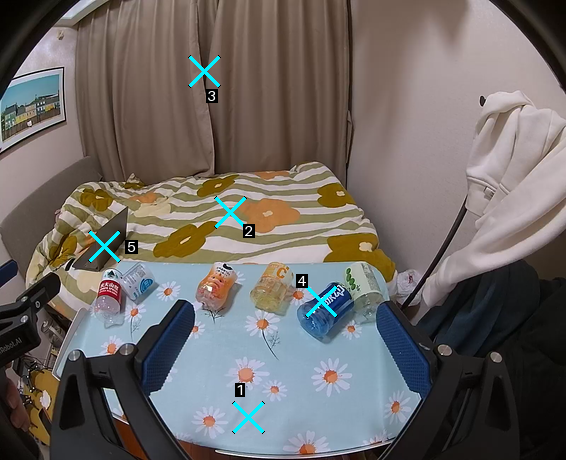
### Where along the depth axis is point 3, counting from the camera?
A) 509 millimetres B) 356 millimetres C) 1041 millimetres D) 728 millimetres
C) 1041 millimetres

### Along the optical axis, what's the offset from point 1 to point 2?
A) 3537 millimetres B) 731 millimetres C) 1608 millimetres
B) 731 millimetres

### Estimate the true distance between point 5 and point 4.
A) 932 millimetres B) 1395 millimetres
A) 932 millimetres

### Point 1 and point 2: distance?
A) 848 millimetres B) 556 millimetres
A) 848 millimetres

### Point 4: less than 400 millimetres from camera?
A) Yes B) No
A) Yes

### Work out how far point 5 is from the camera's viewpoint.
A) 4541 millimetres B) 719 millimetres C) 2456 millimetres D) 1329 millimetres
B) 719 millimetres

